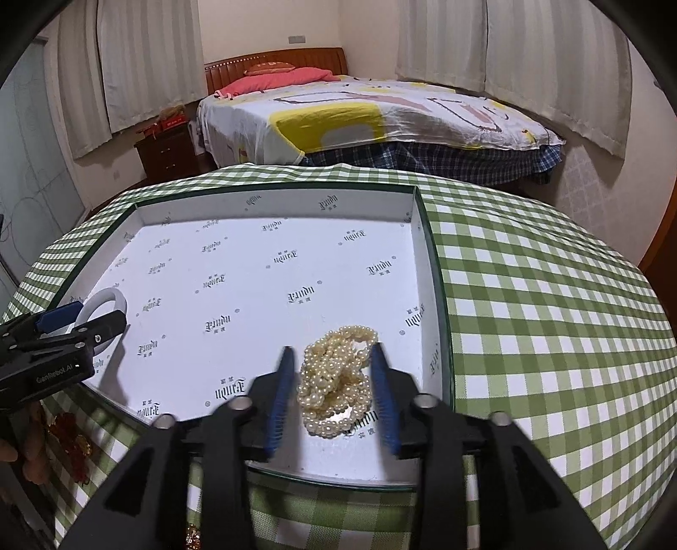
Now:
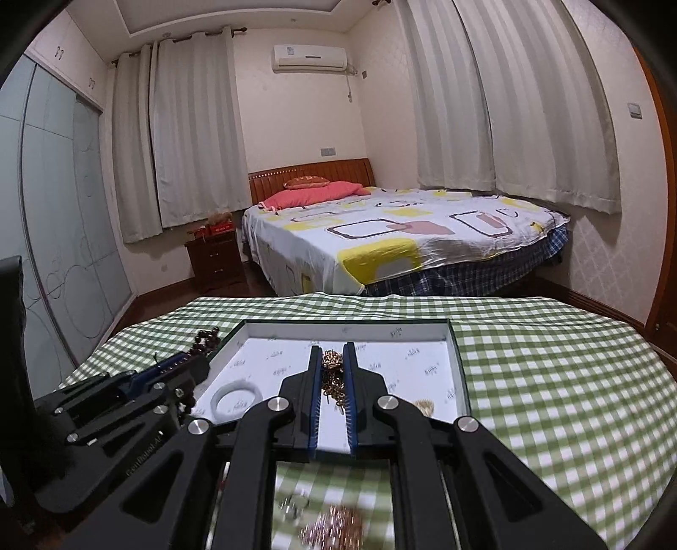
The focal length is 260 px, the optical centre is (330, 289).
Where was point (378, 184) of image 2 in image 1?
[351, 73]
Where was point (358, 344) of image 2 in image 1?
[269, 221]
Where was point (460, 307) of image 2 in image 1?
[434, 186]
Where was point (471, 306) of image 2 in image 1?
[449, 187]
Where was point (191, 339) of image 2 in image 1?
[91, 242]
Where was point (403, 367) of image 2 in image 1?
[333, 258]
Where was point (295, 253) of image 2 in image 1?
[233, 127]
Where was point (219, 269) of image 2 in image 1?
[171, 165]
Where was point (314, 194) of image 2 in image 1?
[275, 79]
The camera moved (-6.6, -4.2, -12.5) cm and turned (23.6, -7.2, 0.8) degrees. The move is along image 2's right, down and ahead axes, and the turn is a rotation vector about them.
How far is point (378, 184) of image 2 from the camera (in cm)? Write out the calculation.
Match in image 1: (351, 73)
Lens distortion: too large to triangulate
Depth ≈ 267.3 cm
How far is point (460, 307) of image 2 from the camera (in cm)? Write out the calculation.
Match in image 1: (434, 186)
Lens distortion: too large to triangulate
Depth ≈ 44.9 cm
